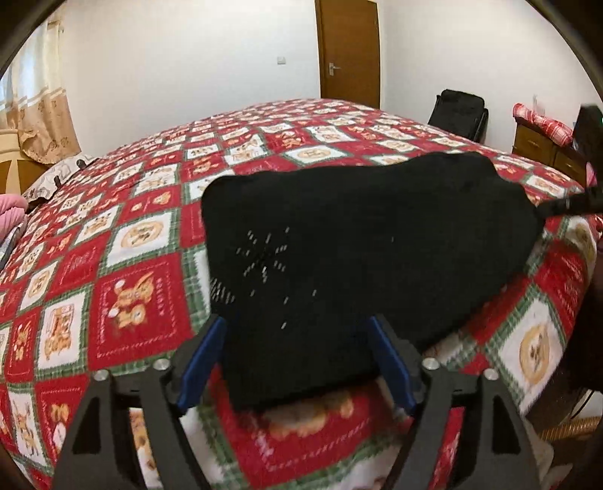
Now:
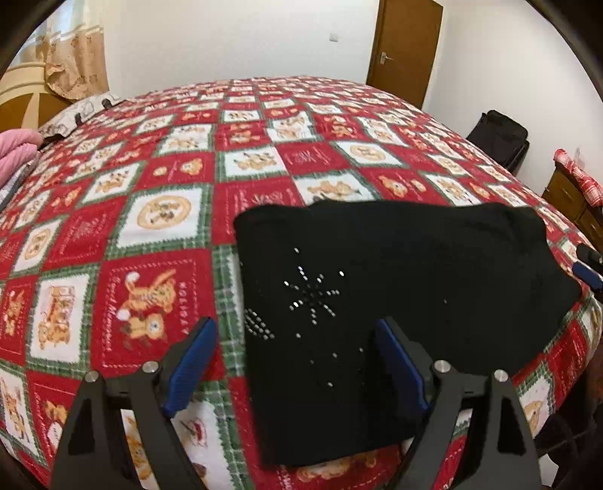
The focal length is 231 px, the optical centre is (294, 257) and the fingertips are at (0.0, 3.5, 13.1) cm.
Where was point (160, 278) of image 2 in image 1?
[141, 279]
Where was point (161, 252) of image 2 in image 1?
[141, 262]
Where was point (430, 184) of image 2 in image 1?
[374, 163]
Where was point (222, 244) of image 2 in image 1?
[189, 246]
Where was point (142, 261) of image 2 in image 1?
[126, 271]
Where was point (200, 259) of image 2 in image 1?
[172, 260]
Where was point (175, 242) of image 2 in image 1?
[152, 253]
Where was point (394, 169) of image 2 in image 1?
[338, 160]
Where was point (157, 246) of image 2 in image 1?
[138, 258]
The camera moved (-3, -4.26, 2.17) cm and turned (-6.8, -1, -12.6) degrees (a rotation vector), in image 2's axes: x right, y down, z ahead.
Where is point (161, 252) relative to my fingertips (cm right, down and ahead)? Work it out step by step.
In image 1: (141, 262)
Lens distortion: too large to triangulate
Estimated depth ≈ 15.4 cm
Right of the camera ≈ -10.0 cm
Down from the camera ≈ -0.3 cm
From the fingertips = (right, down, depth) − fingertips = (-10.0, -0.3, 15.4) − (0.0, 3.5, 13.1) = (-10.0, -3.8, 2.3) cm
Between the fingers? no
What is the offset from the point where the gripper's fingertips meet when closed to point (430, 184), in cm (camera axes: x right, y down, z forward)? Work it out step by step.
In image 1: (374, 163)
Lens distortion: too large to triangulate
Estimated depth ≈ 25.6 cm
Right of the camera ≈ 18.0 cm
Down from the camera ≈ -9.6 cm
From the fingertips = (right, down, depth) − fingertips = (18.0, -9.6, 25.6) − (0.0, 3.5, 13.1) = (18.0, -13.1, 12.5) cm
Between the fingers? no
